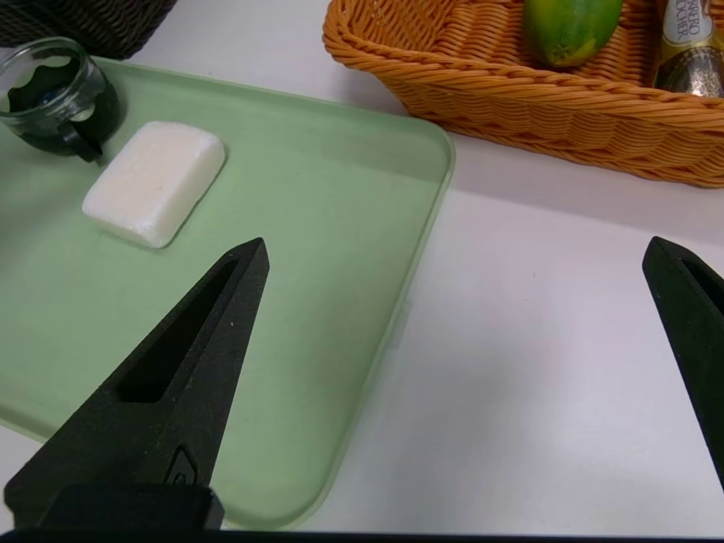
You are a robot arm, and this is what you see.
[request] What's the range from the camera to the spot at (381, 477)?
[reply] 25.1 centimetres
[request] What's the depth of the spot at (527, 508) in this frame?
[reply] 23.0 centimetres
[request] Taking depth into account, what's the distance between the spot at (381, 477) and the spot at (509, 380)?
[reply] 8.4 centimetres
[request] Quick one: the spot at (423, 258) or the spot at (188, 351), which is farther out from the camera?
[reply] the spot at (423, 258)
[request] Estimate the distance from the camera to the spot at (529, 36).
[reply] 31.2 centimetres
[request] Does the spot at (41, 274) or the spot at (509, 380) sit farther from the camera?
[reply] the spot at (41, 274)
